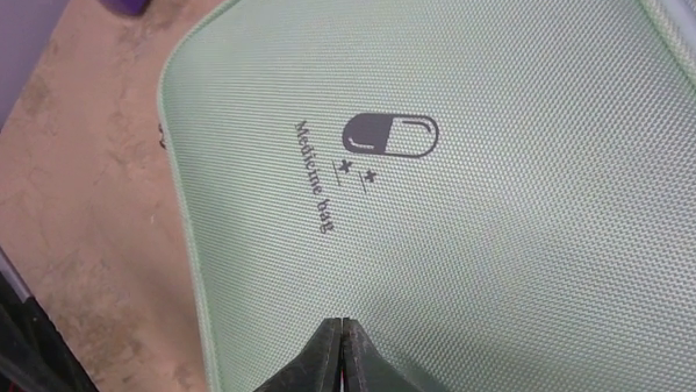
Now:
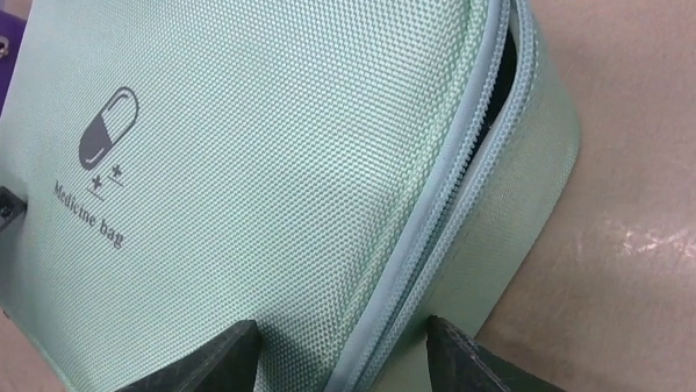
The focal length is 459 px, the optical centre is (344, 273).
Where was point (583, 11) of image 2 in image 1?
out of view
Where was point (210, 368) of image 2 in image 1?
on the gripper
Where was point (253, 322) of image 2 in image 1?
on the gripper
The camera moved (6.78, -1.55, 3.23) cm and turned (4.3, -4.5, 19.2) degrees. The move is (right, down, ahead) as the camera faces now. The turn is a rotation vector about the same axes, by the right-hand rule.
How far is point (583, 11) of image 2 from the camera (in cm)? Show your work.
Match in image 1: out of view, so can't triangulate
Depth: about 17.7 cm
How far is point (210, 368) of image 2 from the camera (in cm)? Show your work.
Match in image 1: it moves with the camera, so can't triangulate
Depth: about 10.0 cm
